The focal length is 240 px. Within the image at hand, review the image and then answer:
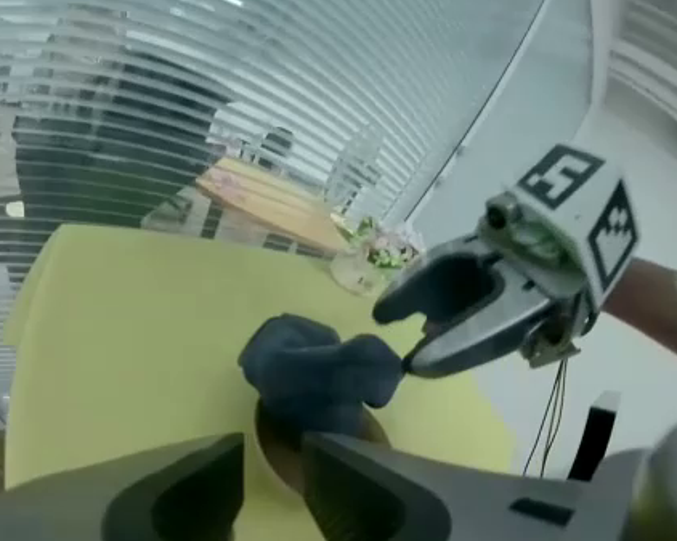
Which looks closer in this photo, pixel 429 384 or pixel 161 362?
pixel 161 362

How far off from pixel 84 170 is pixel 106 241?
114mm

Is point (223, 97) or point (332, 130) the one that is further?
point (332, 130)

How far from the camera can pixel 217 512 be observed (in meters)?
0.05

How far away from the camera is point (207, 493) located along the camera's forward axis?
49 mm

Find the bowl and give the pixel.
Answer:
(284, 451)

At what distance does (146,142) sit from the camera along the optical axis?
0.26 meters

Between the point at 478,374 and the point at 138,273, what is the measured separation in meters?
0.69

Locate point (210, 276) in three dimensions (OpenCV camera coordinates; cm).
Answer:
(-17.6, 0.4, 30.7)

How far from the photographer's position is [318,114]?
39.7 centimetres

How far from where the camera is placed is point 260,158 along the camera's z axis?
1.267 feet

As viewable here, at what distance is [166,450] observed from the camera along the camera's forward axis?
0.05 m

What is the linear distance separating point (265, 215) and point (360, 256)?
0.647 feet

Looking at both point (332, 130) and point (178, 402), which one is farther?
point (332, 130)

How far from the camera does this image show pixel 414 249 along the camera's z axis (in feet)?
1.57

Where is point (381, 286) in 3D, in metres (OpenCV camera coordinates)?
(0.093, 0.034, 0.539)

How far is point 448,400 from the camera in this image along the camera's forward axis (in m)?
0.40

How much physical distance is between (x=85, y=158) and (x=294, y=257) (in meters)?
0.41
